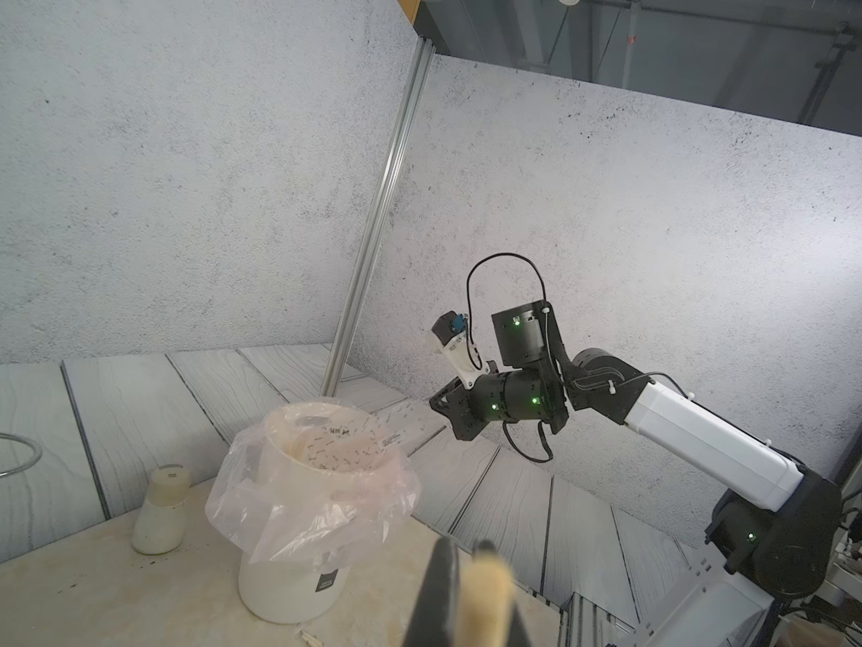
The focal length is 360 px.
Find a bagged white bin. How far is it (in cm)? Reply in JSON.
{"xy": [317, 483], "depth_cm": 44.3}
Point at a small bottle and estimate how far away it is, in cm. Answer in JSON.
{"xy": [159, 529], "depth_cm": 51.9}
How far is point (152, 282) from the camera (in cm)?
51.8
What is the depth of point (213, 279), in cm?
59.6
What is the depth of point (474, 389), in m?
0.438
